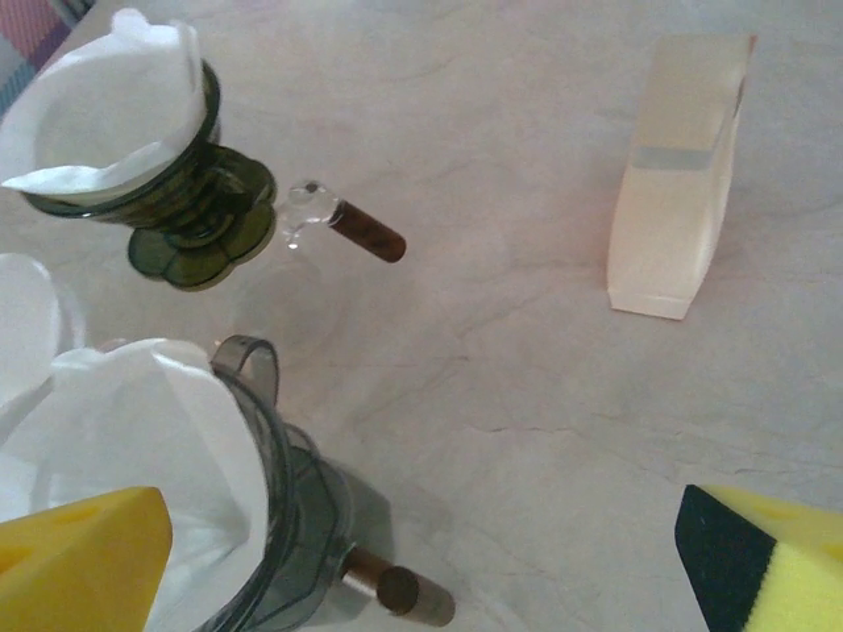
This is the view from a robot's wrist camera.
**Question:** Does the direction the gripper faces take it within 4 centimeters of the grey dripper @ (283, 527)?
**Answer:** no

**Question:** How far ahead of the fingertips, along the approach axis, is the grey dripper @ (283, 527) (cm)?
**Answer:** about 4.8 centimeters

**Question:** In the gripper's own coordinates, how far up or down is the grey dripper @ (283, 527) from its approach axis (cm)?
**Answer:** 5.8 centimeters down

